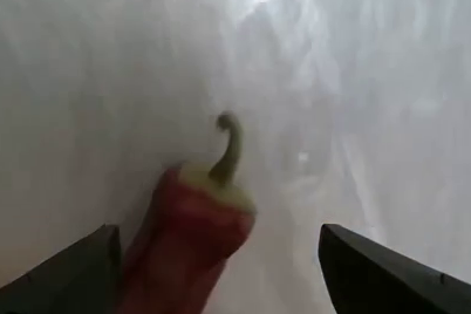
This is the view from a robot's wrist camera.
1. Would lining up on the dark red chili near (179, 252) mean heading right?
nope
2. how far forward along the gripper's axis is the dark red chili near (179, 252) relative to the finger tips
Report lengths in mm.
6 mm forward.
